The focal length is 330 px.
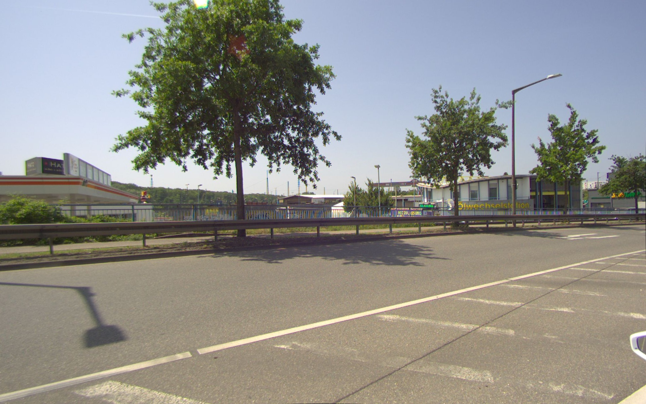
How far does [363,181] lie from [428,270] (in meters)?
38.6

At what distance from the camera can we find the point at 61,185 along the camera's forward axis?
16.0 meters

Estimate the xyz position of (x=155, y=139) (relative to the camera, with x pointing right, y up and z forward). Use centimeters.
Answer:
(-548, 201, 1070)

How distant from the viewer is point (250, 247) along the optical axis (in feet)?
33.5

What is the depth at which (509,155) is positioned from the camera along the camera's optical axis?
21163 millimetres

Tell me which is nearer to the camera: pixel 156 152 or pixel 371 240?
pixel 156 152

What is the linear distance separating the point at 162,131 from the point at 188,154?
201 cm

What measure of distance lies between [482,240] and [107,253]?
12.5 m

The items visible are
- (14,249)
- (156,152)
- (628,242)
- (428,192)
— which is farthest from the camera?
(428,192)

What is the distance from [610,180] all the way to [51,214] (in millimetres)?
40672

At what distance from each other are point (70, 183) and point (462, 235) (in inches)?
738

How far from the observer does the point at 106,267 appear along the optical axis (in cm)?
709

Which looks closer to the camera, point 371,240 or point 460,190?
point 371,240

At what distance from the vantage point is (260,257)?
8.61 metres

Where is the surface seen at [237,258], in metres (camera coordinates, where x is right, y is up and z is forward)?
(-2.22, -1.31, 8.33)

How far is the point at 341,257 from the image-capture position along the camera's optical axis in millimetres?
8790

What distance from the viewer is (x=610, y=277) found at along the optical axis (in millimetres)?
6944

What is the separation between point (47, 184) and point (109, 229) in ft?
35.2

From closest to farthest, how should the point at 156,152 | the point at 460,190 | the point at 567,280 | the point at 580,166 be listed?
the point at 567,280, the point at 156,152, the point at 580,166, the point at 460,190

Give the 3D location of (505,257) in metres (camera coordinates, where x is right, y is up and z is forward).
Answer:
(5.13, -1.44, 9.44)

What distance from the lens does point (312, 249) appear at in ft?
33.1

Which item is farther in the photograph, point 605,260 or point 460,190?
point 460,190

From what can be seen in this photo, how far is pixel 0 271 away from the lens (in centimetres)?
656
